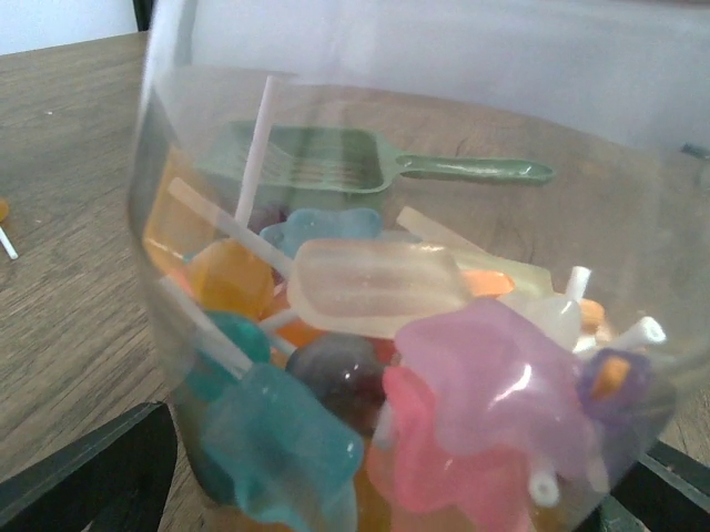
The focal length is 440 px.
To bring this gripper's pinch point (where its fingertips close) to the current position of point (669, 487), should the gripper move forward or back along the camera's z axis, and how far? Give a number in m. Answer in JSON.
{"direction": "back", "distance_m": 0.036}

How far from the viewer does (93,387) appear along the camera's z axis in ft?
0.43

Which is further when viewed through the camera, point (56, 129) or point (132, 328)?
point (56, 129)

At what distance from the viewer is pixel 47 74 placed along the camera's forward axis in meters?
0.39

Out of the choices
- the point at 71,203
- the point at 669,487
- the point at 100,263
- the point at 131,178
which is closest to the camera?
the point at 669,487

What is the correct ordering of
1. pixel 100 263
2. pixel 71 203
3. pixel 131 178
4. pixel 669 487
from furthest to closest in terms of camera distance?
pixel 131 178, pixel 71 203, pixel 100 263, pixel 669 487

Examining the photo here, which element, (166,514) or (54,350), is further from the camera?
(54,350)

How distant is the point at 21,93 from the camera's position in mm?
339

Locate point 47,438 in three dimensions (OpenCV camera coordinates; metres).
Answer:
(-0.085, 0.046, 0.117)

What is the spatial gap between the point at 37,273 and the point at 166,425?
0.12m

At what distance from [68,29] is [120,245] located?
495mm

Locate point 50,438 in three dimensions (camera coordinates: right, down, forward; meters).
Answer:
(-0.084, 0.046, 0.117)

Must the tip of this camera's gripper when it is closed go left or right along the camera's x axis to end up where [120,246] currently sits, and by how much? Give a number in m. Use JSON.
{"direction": "left", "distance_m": 0.106}

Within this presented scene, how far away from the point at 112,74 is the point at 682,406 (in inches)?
19.18

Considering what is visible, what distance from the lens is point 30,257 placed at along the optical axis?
0.18 meters

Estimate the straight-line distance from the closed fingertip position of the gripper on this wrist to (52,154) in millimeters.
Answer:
265

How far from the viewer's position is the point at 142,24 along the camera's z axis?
60.5cm

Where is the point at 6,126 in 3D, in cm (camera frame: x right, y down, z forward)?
(-23.4, -9.5, 28.4)

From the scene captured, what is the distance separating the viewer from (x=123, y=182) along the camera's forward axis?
0.24 meters

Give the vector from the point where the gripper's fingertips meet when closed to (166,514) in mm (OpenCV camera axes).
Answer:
(-47, 25, 9)

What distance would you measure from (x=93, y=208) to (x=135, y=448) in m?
0.17

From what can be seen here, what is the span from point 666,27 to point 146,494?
0.58 m

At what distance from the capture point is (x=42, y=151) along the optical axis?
25.9cm

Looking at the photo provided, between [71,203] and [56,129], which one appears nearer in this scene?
[71,203]

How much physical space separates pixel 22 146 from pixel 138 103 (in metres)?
0.10

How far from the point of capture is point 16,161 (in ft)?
0.81

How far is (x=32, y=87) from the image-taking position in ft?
1.16
